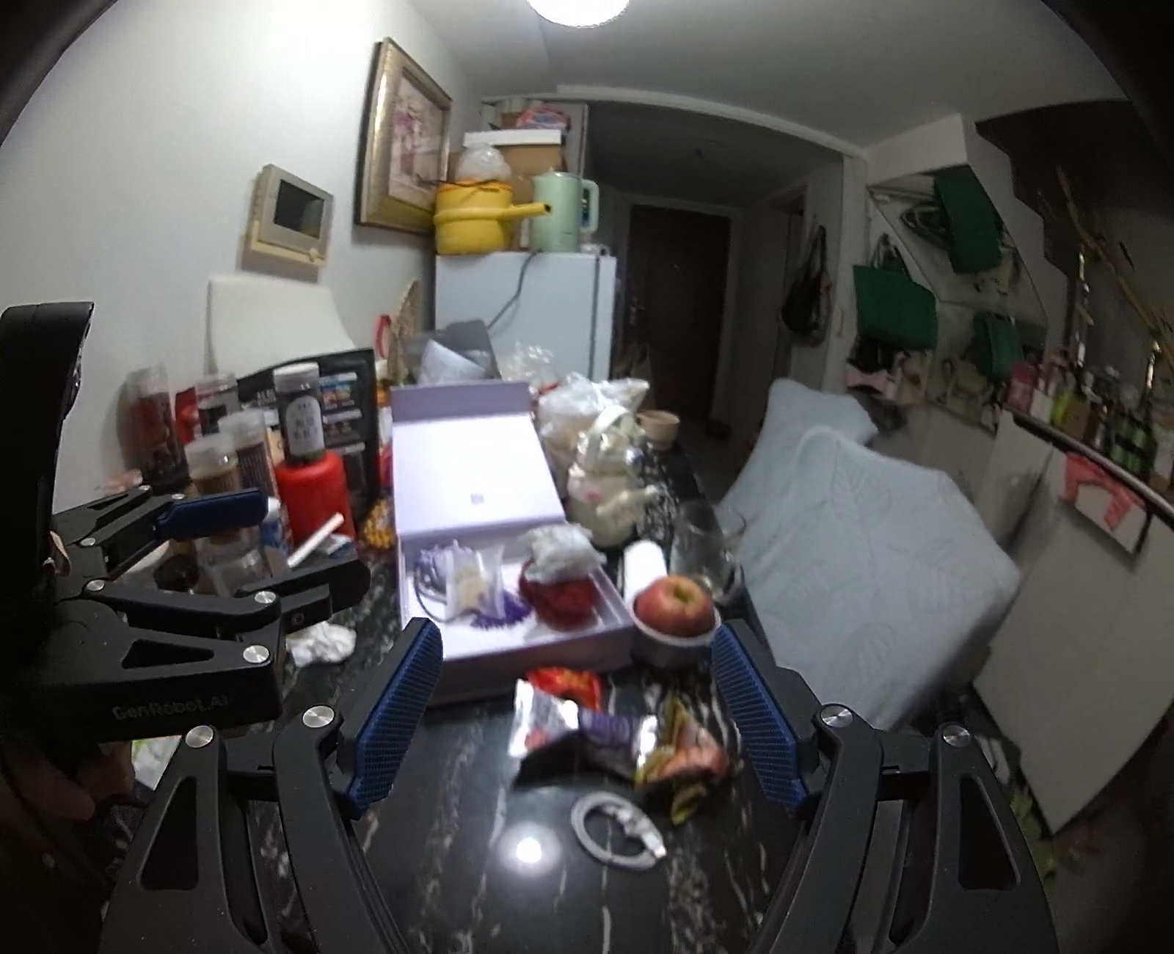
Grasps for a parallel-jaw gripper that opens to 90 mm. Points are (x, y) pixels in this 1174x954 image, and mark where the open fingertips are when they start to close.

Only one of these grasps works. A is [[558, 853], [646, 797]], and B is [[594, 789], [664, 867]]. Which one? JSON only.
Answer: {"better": "B", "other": "blocked"}

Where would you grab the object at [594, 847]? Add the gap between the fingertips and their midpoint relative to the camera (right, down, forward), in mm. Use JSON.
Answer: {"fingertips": [[584, 794], [652, 875]], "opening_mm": 90, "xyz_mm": [30, 251, 272]}

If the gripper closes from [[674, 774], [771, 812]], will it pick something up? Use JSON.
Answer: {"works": false, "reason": "finger_hits_object"}

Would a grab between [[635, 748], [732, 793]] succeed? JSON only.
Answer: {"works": true}

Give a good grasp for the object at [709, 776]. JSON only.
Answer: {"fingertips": [[637, 752], [732, 786]]}

